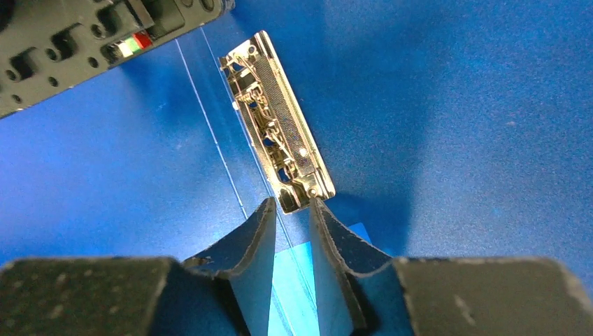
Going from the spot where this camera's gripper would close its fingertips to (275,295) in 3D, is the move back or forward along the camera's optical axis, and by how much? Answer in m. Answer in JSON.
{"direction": "forward", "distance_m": 0.021}

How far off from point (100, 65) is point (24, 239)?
204 millimetres

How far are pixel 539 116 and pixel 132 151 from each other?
22.6cm

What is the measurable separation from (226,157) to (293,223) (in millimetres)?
55

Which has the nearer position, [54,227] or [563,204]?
[563,204]

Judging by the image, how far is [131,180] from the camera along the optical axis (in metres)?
0.20

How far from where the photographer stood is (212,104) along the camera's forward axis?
0.592 ft

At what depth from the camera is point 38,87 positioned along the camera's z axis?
116 mm

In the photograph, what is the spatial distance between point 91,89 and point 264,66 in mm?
131

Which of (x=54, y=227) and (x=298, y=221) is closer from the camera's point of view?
(x=298, y=221)

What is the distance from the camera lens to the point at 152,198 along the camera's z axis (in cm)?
19.5

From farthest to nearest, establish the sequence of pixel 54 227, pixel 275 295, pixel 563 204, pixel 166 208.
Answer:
pixel 54 227 → pixel 166 208 → pixel 275 295 → pixel 563 204

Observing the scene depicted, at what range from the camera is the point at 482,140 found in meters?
0.14

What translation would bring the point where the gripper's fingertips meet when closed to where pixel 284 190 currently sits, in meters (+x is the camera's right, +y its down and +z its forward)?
(-0.005, -0.006, 0.016)

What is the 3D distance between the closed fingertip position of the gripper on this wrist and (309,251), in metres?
0.03

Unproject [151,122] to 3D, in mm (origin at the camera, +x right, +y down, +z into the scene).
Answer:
(-93, -30, 194)

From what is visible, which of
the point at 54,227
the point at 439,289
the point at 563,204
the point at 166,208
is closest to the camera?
the point at 439,289

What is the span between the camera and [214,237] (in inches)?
7.15

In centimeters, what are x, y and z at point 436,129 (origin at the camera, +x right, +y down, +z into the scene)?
(6.8, -1.9, 14.5)

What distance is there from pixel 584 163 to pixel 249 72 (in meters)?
0.16

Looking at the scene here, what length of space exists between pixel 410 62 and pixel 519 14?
0.05m

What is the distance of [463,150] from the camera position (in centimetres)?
14.2

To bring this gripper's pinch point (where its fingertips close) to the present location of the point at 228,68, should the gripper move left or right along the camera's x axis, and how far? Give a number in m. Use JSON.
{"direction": "left", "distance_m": 0.038}

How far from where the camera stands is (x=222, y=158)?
0.588 ft

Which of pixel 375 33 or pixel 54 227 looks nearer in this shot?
pixel 375 33

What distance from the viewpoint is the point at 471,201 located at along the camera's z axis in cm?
14.1

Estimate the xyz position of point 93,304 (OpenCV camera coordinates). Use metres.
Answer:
(-0.021, 0.014, 0.031)
